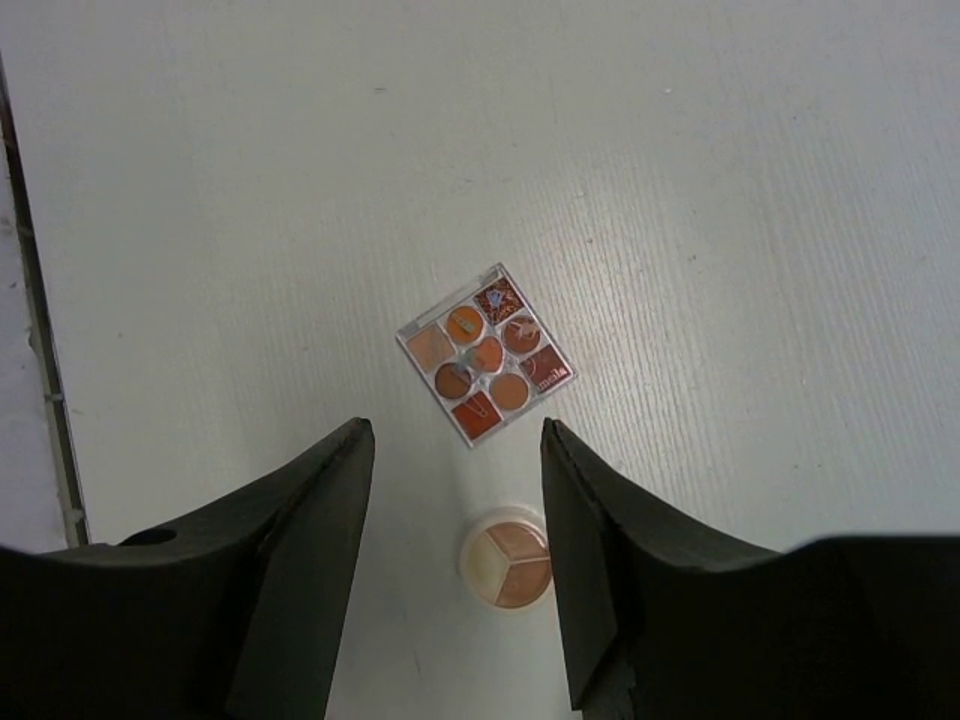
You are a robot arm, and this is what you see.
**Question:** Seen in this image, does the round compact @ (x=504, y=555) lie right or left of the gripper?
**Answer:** right

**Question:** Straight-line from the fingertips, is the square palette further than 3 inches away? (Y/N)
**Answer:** Y

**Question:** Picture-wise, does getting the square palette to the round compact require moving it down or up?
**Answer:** down

